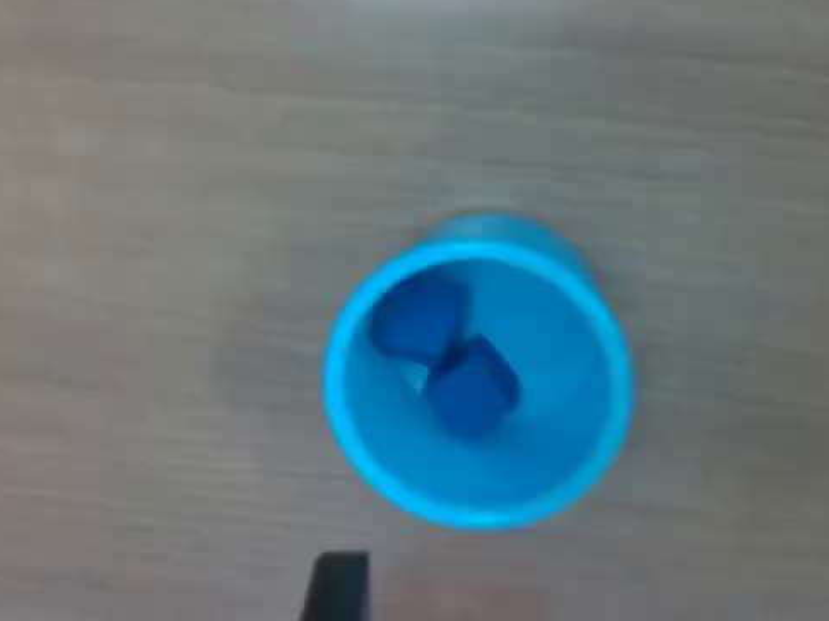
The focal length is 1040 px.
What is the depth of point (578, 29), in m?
0.376
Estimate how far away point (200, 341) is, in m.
0.423
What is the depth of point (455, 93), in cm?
38.6
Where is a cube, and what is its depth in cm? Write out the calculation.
Location: (472, 390)
Endpoints: (441, 422), (504, 360)
Apparent size = √((504 − 441)² + (422 − 360)²) = 88 px
Real size ≈ 3.3 cm
Depth = focal length × real size / apparent size = 1040 × 3.3 / 88 = 39.0 cm
